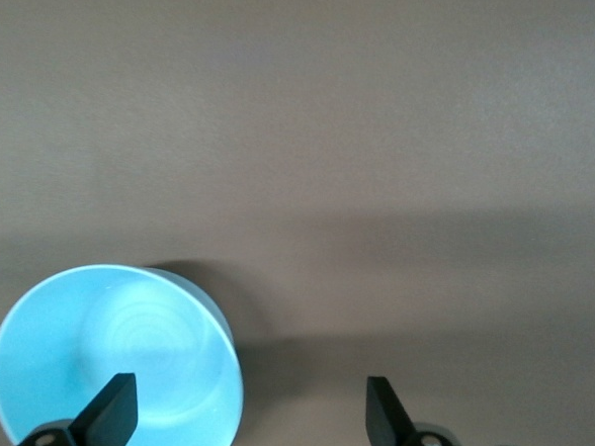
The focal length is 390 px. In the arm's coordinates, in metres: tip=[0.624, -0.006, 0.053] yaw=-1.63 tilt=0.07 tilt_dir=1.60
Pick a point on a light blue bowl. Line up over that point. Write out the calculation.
Light blue bowl: at (101, 321)
Going straight down, the gripper lands at: (267, 336)
Error right in the picture ≈ -0.093 m
Error up in the picture ≈ 0.010 m
Picture right, in the arm's axes = (cos(yaw), sin(yaw)) = (cos(-1.63), sin(-1.63)) = (-0.059, -0.998)
Picture up, in the arm's axes = (-sin(yaw), cos(yaw)) = (0.998, -0.059)
Move = error right × picture right + error up × picture up = -0.093 × (-0.059, -0.998) + 0.010 × (0.998, -0.059) = (0.015, 0.092) m
Target = tip + move = (0.624, -0.006) + (0.015, 0.092) = (0.639, 0.086) m
Distance to move = √(0.015² + 0.092²) = 0.093 m
Lined up before the move (within 0.02 m)? 0.093 ≥ 0.02, so no
